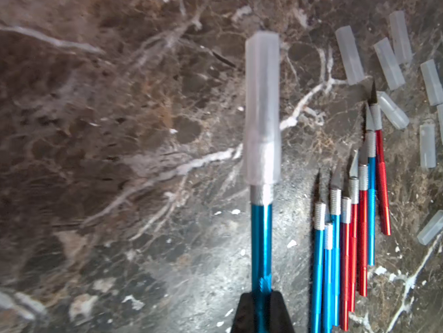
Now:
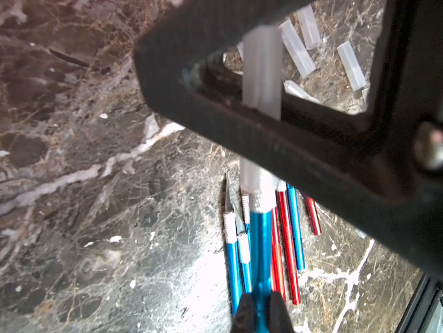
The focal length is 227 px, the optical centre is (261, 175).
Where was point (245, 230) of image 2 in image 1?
[331, 221]
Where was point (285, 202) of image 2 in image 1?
[365, 200]
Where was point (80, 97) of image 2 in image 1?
[227, 92]
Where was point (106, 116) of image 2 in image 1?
[242, 109]
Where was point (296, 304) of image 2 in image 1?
[362, 296]
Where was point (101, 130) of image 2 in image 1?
[237, 120]
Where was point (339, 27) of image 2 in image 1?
[424, 46]
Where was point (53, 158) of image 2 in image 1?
[204, 139]
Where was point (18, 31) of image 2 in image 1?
[195, 36]
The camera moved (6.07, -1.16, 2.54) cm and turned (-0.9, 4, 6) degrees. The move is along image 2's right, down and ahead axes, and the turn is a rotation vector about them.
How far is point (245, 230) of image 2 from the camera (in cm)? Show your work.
Same point in image 1: (331, 221)
Lens distortion: small
With the camera's turn undone = (331, 221) rotated by (0.9, -4, -6) degrees = (318, 210)
Disparity in x = 318 - 245 = 73 px
Pixels from centre = 318 - 261 = 57 px
Depth = (focal length × move right - pixels from centre × move ahead) / disparity = (227 × 6.07 - 57 × 2.54) / 73 = (1377.89 - 144.78) / 73 = 1233.11 / 73 = 16.9 cm
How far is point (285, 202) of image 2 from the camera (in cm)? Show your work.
Same point in image 1: (365, 200)
Lens distortion: small
With the camera's turn undone = (365, 200) rotated by (0.9, -4, -6) degrees = (348, 186)
Disparity in x = 348 - 285 = 63 px
Pixels from centre = 348 - 261 = 87 px
Depth = (focal length × move right - pixels from centre × move ahead) / disparity = (227 × 6.07 - 87 × 2.54) / 63 = (1377.89 - 220.98) / 63 = 1156.91 / 63 = 18.4 cm
